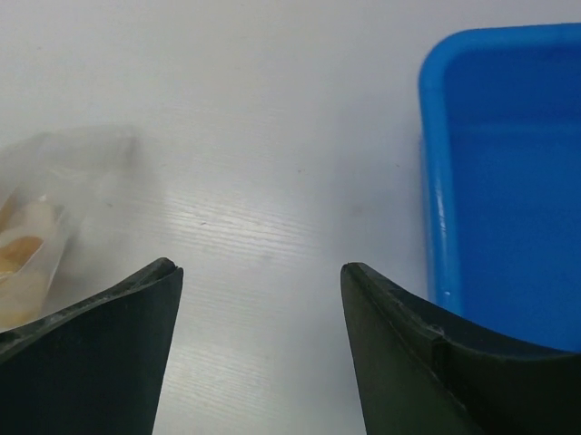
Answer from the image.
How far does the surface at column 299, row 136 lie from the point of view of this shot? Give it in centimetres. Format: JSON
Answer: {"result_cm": 42.3}
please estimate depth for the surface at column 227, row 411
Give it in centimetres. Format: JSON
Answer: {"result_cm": 38.3}
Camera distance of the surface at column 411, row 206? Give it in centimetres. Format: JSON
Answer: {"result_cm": 41.0}
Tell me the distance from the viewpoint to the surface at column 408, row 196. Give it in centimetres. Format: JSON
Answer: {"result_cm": 41.2}
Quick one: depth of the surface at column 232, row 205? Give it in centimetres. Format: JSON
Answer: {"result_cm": 41.4}
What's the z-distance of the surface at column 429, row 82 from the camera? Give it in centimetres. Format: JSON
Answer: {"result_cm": 29.8}
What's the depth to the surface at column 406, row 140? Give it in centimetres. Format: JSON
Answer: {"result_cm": 42.1}
